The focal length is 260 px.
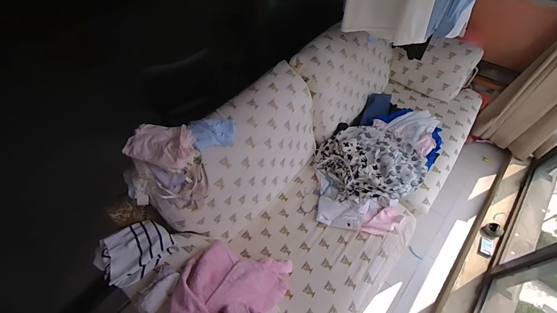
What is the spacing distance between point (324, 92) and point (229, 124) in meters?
0.560

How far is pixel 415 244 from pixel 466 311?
38.7cm

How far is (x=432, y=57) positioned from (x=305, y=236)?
1.411 m

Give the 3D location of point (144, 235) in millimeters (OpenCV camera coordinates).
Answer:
(-475, 282, 918)

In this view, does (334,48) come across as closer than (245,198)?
No

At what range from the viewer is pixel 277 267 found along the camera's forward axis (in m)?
1.027

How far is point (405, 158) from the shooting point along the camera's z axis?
1379 mm

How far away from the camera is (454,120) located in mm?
1627

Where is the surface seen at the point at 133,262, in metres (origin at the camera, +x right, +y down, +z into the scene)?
(-0.479, 0.350, 0.851)

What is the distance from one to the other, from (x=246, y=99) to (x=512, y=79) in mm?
1929

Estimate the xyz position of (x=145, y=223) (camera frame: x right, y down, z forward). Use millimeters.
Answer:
(-503, 252, 974)

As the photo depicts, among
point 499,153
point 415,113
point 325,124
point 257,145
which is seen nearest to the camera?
point 257,145

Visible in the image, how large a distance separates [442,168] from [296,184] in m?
0.829

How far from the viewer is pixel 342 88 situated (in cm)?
139.6

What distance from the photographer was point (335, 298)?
106.0 centimetres

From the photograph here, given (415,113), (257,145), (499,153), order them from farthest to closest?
(499,153), (415,113), (257,145)

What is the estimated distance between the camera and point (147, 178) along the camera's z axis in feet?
2.807

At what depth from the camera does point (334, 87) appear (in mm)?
1339

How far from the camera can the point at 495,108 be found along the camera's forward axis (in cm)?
185.3

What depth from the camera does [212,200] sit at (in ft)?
3.327

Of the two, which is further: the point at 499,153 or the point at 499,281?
the point at 499,153

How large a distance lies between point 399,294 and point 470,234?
627mm

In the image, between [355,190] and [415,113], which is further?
[415,113]
